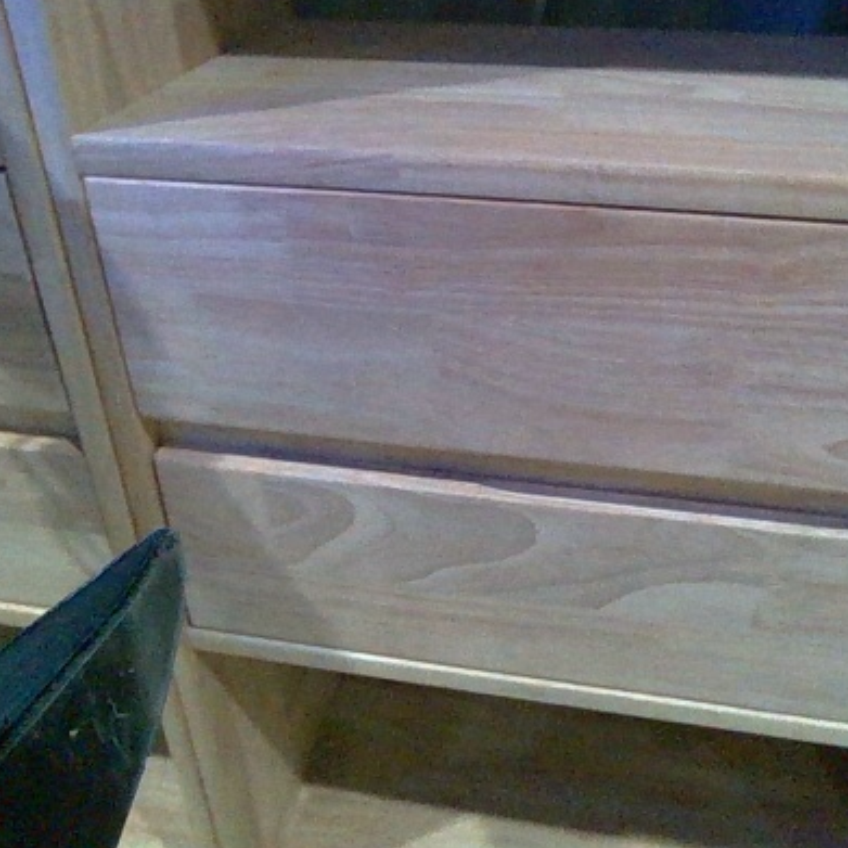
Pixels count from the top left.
- Where in the image can you see any drawer fronts? Answer 'null' if you can't see it.
- (634, 317)
